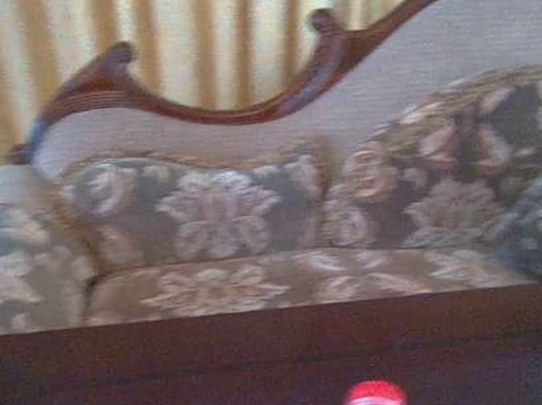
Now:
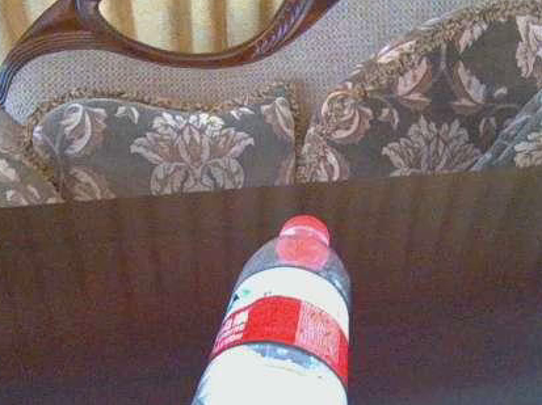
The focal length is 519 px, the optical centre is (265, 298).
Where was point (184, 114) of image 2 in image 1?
[210, 172]
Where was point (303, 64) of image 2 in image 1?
[328, 122]
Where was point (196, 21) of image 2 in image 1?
[222, 76]
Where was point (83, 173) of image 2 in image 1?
[111, 231]
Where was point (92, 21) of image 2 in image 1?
[122, 81]
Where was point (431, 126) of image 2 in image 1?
[454, 185]
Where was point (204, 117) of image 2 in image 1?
[230, 175]
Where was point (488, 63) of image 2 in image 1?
[512, 125]
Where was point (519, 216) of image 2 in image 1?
out of view
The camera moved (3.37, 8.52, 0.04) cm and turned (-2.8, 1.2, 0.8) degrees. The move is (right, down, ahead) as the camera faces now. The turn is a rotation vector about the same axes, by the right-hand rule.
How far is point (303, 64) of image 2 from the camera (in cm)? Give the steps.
In image 1: (328, 122)
Lens distortion: small
Without the rotation = (328, 122) rotated by (2.8, -1.2, -0.8) degrees = (315, 93)
Shift in y = 93 - 64 = 29 px
Pixels from centre = 93 - 298 = -205 px
Depth = (focal length * move down - pixels from centre * move ahead) / shift = (519 * 8.52 - (-205) * 0.04) / 29 = (4421.88 - (-8.2)) / 29 = 4430.08 / 29 = 152.8 cm
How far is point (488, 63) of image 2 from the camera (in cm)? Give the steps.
In image 1: (512, 125)
Lens distortion: small
Without the rotation = (512, 125) rotated by (2.8, -1.2, -0.8) degrees = (500, 95)
Shift in y = 95 - 63 = 32 px
Pixels from centre = 95 - 298 = -203 px
Depth = (focal length * move down - pixels from centre * move ahead) / shift = (519 * 8.52 - (-203) * 0.04) / 32 = (4421.88 - (-8.12)) / 32 = 4430 / 32 = 138.4 cm
